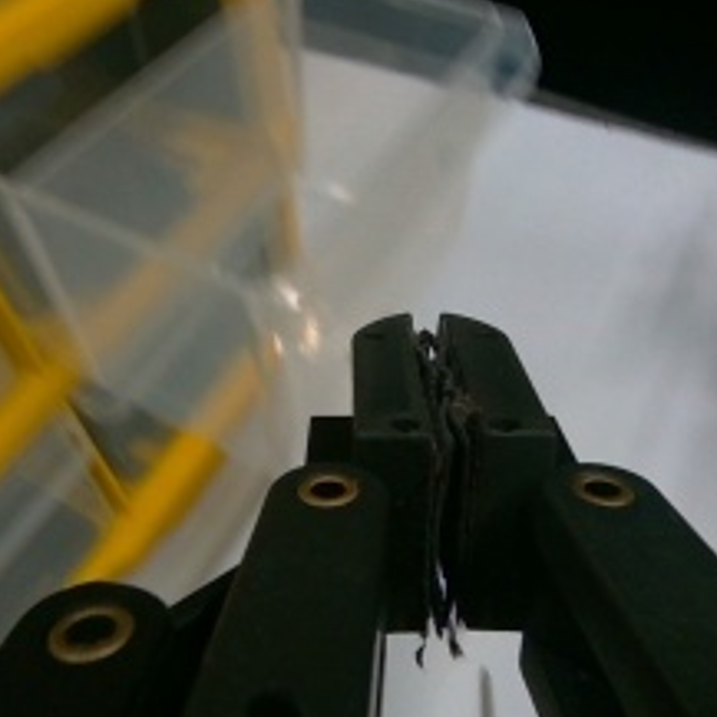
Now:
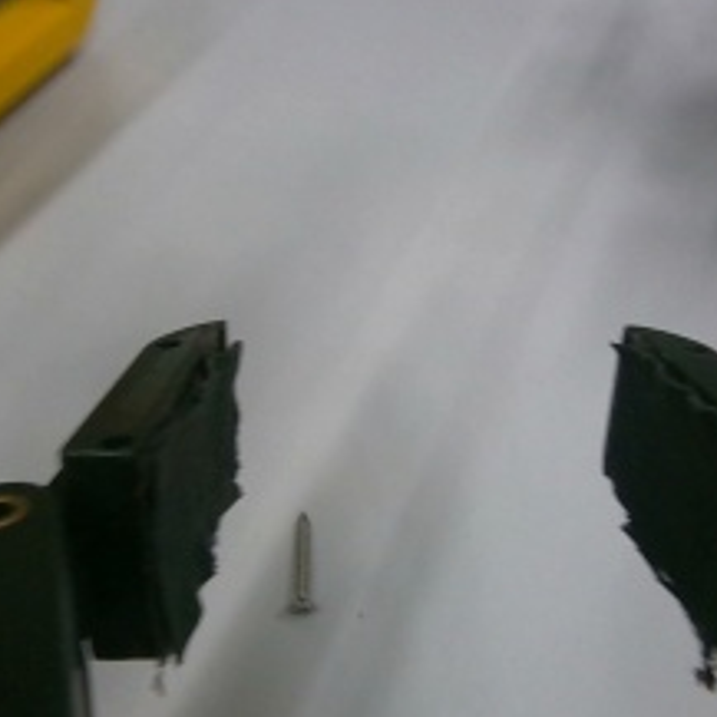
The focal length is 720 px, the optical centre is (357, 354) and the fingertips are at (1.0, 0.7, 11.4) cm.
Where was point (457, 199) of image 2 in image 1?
[570, 420]
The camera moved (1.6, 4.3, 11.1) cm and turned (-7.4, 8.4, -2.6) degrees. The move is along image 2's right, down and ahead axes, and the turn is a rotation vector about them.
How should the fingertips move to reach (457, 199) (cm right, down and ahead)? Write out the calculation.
Same point in image 1: (570, 420)
Lens distortion: small
Corrected for the turn = (570, 420) rotated by (7.4, -8.4, 2.6) degrees = (457, 333)
Disparity in y = 333 − 199 = 134 px
Pixels from centre = 333 − 354 = -21 px
Depth = (focal length × move down − pixels from centre × move ahead) ÷ disparity = (720 × 4.3 − (-21) × 11.1) ÷ 134 = (3096 − (-233.1)) ÷ 134 = 3329.1 ÷ 134 = 24.8 cm
Right of the camera = (x − centre x) × depth ÷ focal length = (457 − 357) × 24.8 ÷ 720 = 3.4 cm
Down from the camera = (y − centre y) × depth ÷ focal length = (199 − 354) × 24.8 ÷ 720 = -5.3 cm
Offset = (right, down, depth) − fingertips = (3.4, -5.3, 24.8) − (1.0, 0.7, 11.4) = (2.4, -6.0, 13.4) cm
If I closed now, would that point be between the fingertips? no
